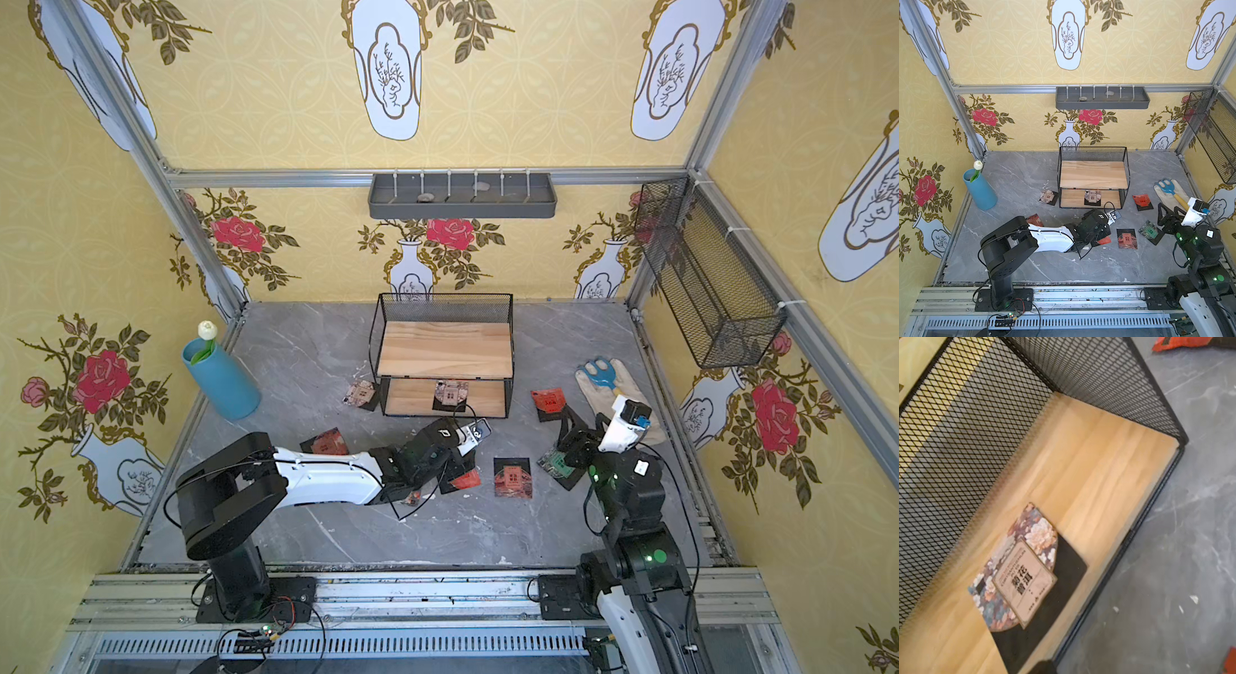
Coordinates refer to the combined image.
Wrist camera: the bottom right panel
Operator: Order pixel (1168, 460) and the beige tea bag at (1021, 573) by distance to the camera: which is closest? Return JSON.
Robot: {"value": "pixel (1168, 460)"}
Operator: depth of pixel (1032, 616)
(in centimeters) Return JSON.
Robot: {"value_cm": 20.2}
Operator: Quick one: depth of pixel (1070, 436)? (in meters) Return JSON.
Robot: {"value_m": 0.247}
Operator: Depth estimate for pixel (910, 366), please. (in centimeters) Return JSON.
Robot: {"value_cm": 47.7}
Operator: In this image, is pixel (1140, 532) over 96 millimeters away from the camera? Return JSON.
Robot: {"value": true}
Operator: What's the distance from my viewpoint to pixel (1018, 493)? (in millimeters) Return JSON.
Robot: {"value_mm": 264}
